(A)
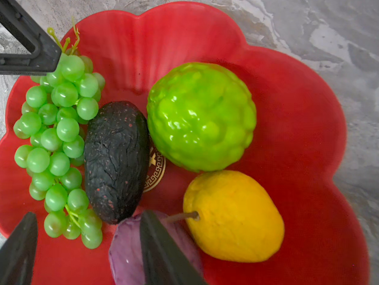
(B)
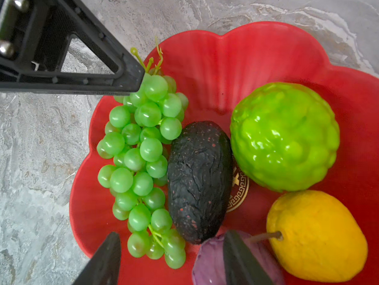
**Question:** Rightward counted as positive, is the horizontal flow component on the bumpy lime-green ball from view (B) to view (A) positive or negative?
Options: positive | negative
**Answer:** negative

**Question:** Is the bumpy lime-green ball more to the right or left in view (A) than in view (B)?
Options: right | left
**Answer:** left

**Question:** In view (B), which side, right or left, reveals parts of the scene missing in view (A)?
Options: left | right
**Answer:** left

